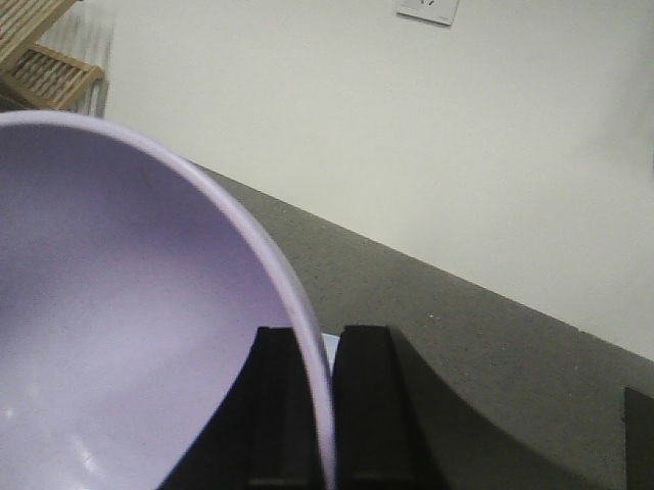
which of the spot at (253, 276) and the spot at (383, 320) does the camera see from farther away the spot at (383, 320)
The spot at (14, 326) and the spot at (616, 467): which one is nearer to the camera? the spot at (14, 326)
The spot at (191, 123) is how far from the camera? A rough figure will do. 998 mm
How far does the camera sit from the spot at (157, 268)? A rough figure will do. 149 mm
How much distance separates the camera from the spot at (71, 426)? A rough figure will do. 155 mm
